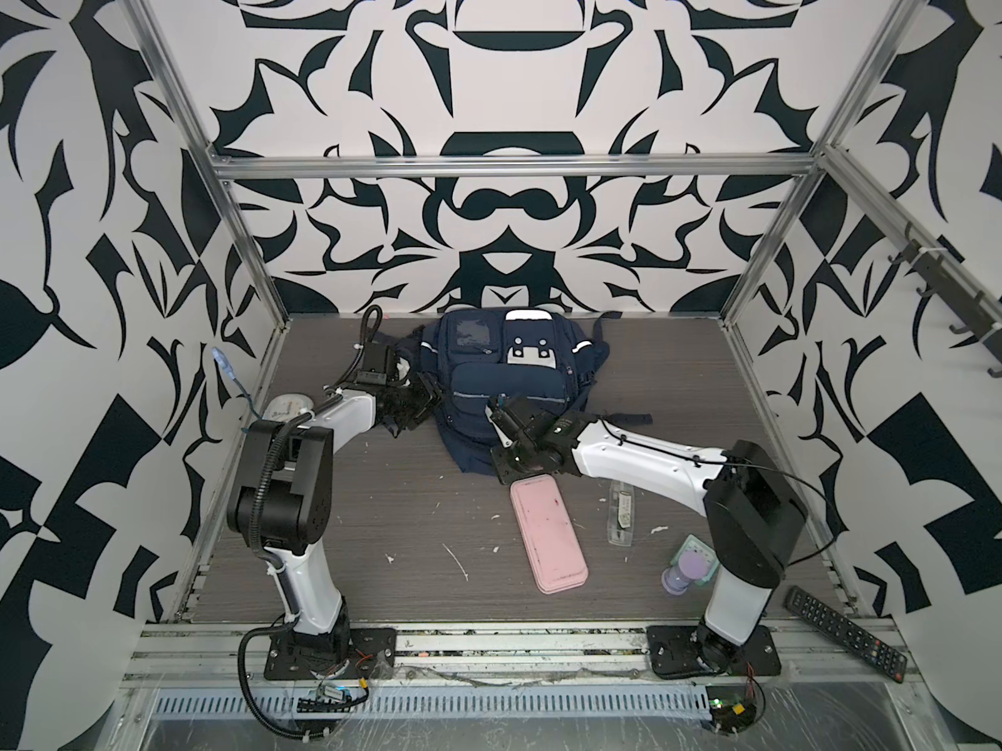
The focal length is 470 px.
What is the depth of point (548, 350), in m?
1.109
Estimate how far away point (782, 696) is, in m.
0.723
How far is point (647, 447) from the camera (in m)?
0.564
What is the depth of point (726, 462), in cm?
50.6
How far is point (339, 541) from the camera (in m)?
0.885
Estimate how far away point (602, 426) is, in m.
0.624
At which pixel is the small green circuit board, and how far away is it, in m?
(738, 716), 0.717 m
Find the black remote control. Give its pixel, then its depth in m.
(826, 619), 0.777 m
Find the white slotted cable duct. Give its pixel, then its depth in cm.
(629, 699), 72.3 cm
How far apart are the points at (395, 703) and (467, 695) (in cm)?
10.9
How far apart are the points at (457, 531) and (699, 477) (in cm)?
51.3
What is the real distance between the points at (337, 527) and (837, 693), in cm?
85.8
